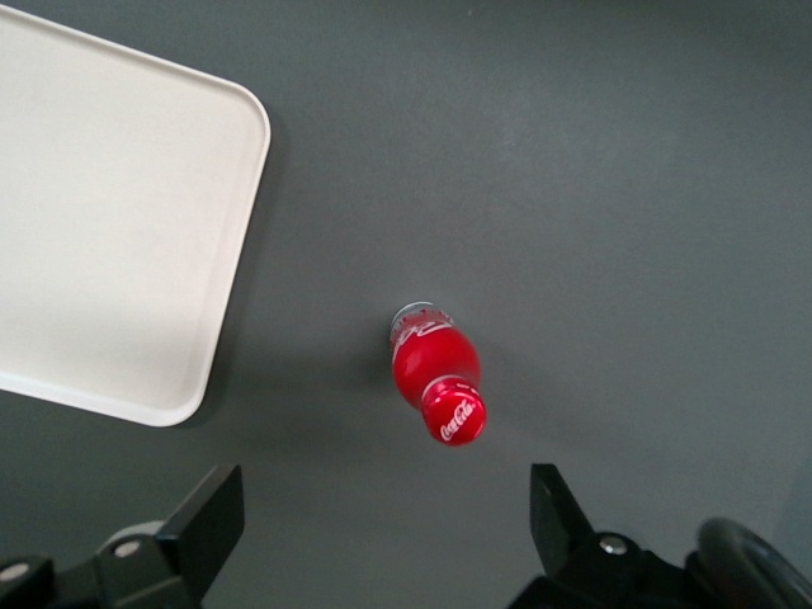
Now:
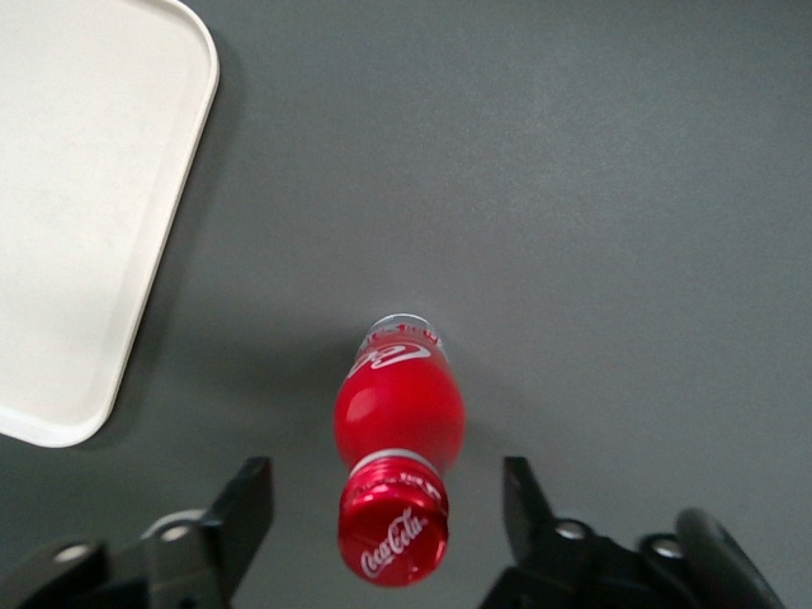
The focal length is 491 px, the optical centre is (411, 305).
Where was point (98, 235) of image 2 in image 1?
[184, 261]
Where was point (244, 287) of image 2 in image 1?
[298, 292]
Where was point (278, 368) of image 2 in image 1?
[328, 351]
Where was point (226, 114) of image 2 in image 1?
[276, 163]
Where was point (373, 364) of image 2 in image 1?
[418, 334]
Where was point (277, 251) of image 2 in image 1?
[321, 263]
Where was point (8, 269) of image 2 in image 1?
[117, 293]
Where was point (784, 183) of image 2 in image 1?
[690, 183]
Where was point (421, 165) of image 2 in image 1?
[425, 190]
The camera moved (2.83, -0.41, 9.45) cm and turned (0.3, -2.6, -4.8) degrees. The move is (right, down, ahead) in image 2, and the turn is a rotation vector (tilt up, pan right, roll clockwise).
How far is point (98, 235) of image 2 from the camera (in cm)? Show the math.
In image 1: (184, 261)
Lens distortion: small
With the camera's turn undone = (184, 261) rotated by (-0.3, 2.6, 4.8) degrees = (215, 247)
Parallax in x = 215 − 98 = 117 px
Pixels from centre = 215 − 411 = -196 px
Depth = (focal length × move right − pixels from centre × move ahead) / parallax = (491 × 2.83 − (-196) × 9.45) / 117 = (1389.53 − (-1852.2)) / 117 = 3241.73 / 117 = 27.7 cm
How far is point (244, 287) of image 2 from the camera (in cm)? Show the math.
In image 1: (298, 292)
Lens distortion: small
With the camera's turn undone = (298, 292) rotated by (-0.3, 2.6, 4.8) degrees = (323, 286)
Parallax in x = 323 − 244 = 79 px
Pixels from centre = 323 − 411 = -88 px
Depth = (focal length × move right − pixels from centre × move ahead) / parallax = (491 × 2.83 − (-88) × 9.45) / 79 = (1389.53 − (-831.6)) / 79 = 2221.13 / 79 = 28.1 cm
